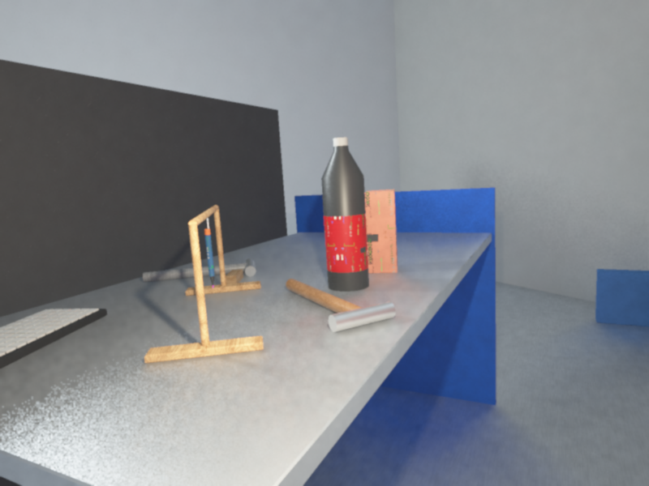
Compute the norm of the vector from the hammer at (189, 272) to the box at (381, 231). Measure in metres. Digits only.
=> 0.492
distance camera the pen at (209, 255)
Measure in metres. Digits only.
=> 0.789
If I'm looking through this camera, how far away is the box at (381, 231)? Measure in metres. Digits only.
=> 1.053
Which of these is closer to the viewer: the spot at (248, 184) or the spot at (86, 147)?
=> spot at (86, 147)
